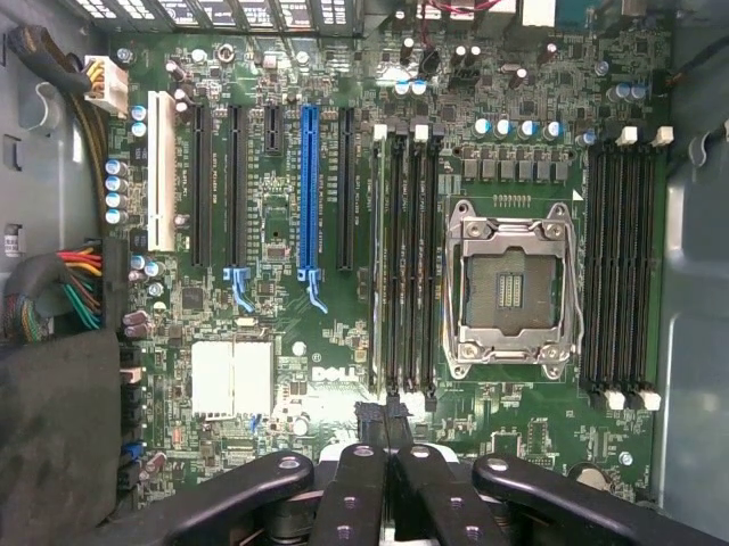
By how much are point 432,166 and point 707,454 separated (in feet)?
0.697

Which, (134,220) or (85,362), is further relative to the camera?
(134,220)

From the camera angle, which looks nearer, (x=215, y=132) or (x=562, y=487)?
(x=562, y=487)

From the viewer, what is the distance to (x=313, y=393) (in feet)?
0.860

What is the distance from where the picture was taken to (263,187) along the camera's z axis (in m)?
0.256

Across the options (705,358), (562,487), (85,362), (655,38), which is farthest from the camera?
(655,38)

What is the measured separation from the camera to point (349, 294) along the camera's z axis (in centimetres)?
26.0

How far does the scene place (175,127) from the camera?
25.2 cm

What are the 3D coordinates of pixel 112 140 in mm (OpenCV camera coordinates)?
(-143, -79, 253)

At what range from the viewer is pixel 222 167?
0.837 feet

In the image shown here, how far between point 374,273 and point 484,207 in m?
0.074

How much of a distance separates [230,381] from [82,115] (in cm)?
16.4

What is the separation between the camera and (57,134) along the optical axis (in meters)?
0.224

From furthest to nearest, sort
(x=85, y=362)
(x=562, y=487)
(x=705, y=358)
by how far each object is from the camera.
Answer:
(x=705, y=358), (x=85, y=362), (x=562, y=487)

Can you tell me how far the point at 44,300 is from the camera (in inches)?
8.38

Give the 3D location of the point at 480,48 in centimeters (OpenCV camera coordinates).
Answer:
(6.7, -13.2, 25.5)

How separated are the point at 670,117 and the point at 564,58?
0.236 ft

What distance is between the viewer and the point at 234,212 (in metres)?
0.252

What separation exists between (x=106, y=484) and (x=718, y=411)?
31.4 centimetres

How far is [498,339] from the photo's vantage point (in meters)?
0.257

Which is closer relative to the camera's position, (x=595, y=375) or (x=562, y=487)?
(x=562, y=487)

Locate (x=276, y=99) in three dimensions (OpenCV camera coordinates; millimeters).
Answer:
(-50, -102, 254)

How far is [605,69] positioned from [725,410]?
0.635 ft
